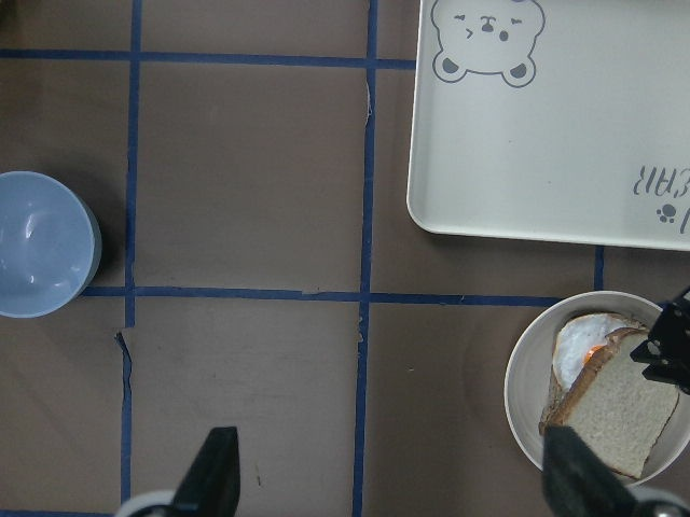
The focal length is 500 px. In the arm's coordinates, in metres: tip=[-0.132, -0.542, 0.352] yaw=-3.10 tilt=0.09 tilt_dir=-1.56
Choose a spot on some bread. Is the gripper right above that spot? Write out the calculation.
Bread: at (619, 411)
Going straight down, the gripper lands at: (359, 310)
Gap right in the image ≈ 0.247 m
Gap up in the image ≈ -0.094 m
Image right, in the arm's axes = (cos(yaw), sin(yaw)) = (cos(-3.10), sin(-3.10)) = (-0.999, -0.042)
Image up, in the arm's axes = (-sin(yaw), cos(yaw)) = (0.042, -0.999)
Move = gap right * image right + gap up * image up = 0.247 * (-0.999, -0.042) + (-0.094) * (0.042, -0.999) = (-0.251, 0.084) m
New position = tip + move = (-0.132, -0.542) + (-0.251, 0.084) = (-0.383, -0.458) m
Length of the move = sqrt((-0.251)^2 + 0.084^2) = 0.265 m
Lined up (within 0.02 m)? 0.265 >= 0.02, so no
